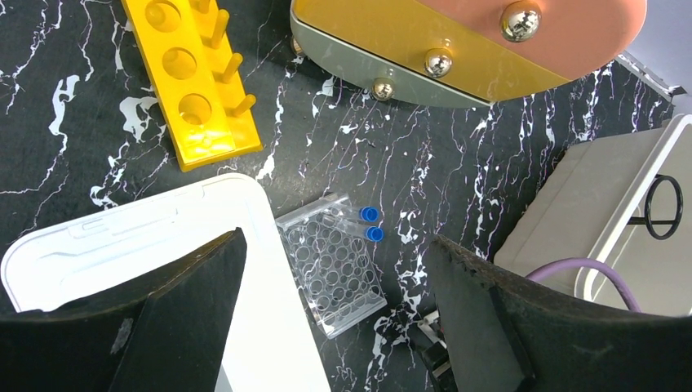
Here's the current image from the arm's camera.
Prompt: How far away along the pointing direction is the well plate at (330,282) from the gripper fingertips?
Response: 9.8 centimeters.

